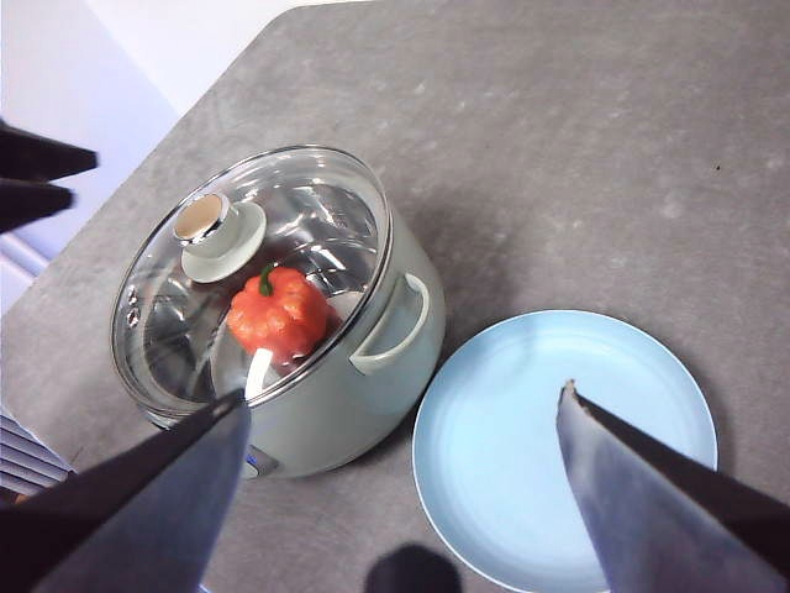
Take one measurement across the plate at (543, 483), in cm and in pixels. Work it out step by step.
Actual size ≈ 19.9 cm
Opposite edges: (454, 555), (650, 336)
Size in the image = √((650 − 454)² + (555 − 336)²) = 294 px
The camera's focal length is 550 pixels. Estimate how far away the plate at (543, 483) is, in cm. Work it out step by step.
Distance from the camera = focal length × actual size / size in the image = 550 × 19.9 / 294 = 37.2 cm
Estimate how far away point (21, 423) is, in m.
0.634
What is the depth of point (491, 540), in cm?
37.5
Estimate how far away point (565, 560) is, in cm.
35.2
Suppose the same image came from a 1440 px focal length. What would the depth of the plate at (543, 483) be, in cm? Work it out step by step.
Distance from the camera = focal length × actual size / size in the image = 1440 × 19.9 / 294 = 97.5 cm
